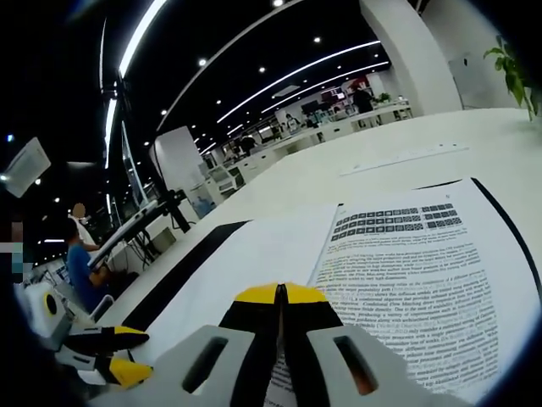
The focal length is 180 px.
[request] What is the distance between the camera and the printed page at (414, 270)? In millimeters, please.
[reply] Around 89 mm.
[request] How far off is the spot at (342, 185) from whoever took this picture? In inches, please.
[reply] Around 11.5 in.
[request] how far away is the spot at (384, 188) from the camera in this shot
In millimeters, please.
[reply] Around 217 mm.
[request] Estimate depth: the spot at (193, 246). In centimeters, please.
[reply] Around 36.4 cm.
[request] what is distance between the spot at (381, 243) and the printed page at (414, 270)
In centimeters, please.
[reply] Around 4.1 cm.
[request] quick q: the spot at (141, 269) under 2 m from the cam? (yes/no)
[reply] Yes.
